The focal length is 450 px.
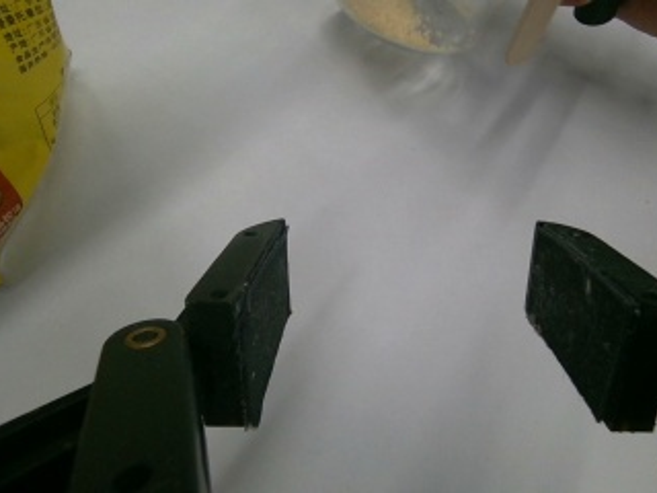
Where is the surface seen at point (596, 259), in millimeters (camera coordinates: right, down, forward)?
(50, 2, 79)

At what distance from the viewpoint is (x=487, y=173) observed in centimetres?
21.8

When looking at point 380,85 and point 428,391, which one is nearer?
point 428,391

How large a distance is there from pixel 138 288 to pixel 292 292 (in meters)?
0.051

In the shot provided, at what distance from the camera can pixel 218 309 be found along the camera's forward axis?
0.072 meters

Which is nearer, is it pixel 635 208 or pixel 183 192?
pixel 183 192

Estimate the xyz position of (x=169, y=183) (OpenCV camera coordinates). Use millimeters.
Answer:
(-59, -24, 172)

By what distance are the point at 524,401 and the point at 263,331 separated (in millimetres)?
129

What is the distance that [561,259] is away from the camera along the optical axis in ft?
0.286

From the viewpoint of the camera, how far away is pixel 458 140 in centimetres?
22.3

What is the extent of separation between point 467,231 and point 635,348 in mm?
134

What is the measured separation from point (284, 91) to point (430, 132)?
7.4 centimetres

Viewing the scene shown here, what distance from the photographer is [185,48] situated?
0.205m

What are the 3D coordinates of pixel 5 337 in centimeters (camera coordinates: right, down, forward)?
(-9.3, 2.6, 13.6)

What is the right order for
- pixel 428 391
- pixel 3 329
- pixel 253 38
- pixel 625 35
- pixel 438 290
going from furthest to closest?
pixel 625 35, pixel 253 38, pixel 438 290, pixel 428 391, pixel 3 329

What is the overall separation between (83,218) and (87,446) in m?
0.124

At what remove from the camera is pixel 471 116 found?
234mm

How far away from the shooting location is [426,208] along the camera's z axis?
0.649 feet

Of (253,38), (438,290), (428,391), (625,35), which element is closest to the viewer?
(428,391)

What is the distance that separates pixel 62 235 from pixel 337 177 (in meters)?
0.104

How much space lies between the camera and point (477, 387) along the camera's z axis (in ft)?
0.542

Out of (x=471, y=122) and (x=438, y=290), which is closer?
(x=438, y=290)

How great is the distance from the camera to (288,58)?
218 mm
